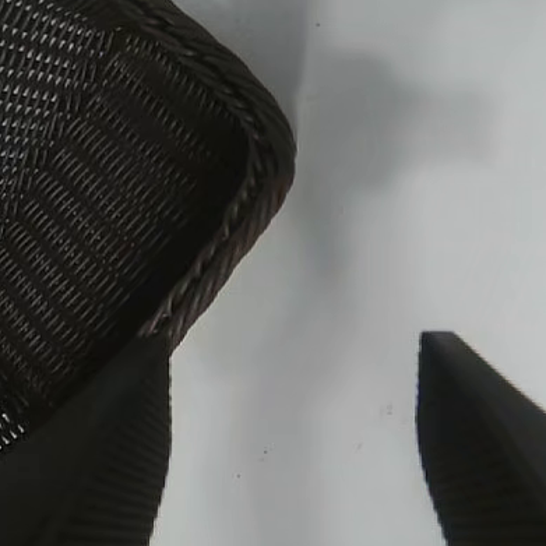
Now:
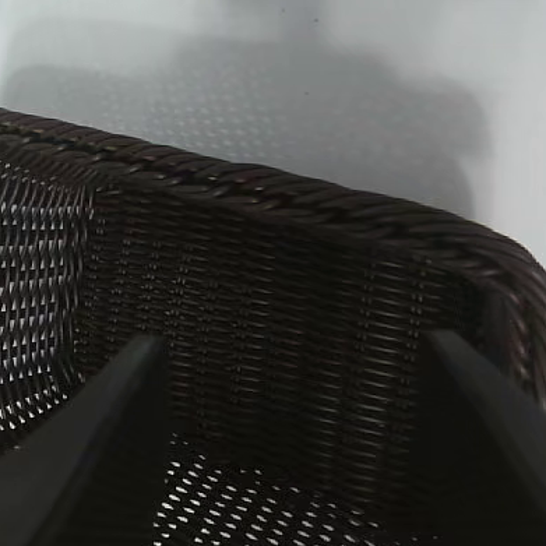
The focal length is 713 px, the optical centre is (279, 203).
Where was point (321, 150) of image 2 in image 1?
[326, 151]
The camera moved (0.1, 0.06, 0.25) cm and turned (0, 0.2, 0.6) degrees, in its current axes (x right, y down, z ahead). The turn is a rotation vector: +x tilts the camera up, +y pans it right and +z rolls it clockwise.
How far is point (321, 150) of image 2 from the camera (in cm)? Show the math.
In image 1: (326, 151)
Lens distortion: small
Without the rotation = (326, 151) rotated by (0, -0.2, -0.6) degrees = (323, 151)
Shift in x = 323 - 321 = 2 px, too small to triangulate
Estimated depth ≈ 34.8 cm
